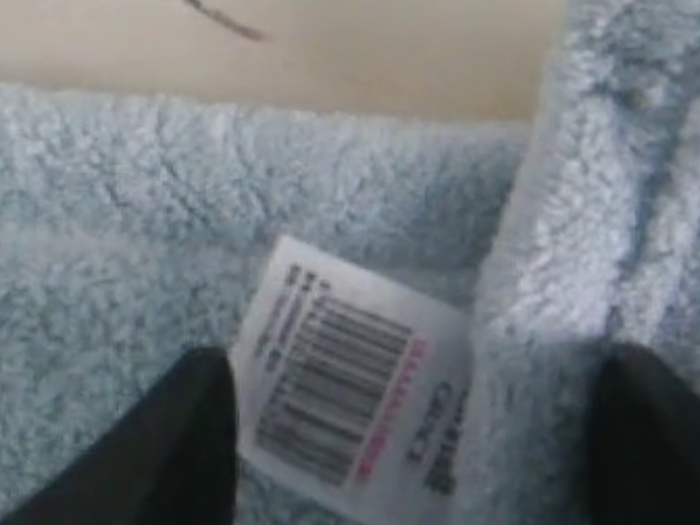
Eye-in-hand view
How far does the camera sit from the small dark scratch near [209, 13], in cm?

14.3

How far off is point [676, 519] from whoever took this picture, in cm?

9.3

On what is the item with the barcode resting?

On the blue-grey fabric

Which is nearer in depth, point [571, 382] or point [9, 319]?

point [571, 382]

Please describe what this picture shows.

The picture shows a white tag with a barcode and some pink print lying on fluffy blue-grey fabric, with a pale surface behind it and dark, blurred gripper fingers at the lower left and right edges.

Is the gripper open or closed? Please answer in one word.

Open

What is the Euclidean distance between the small dark scratch near [209, 13] and point [644, 186], in cm?

6.6

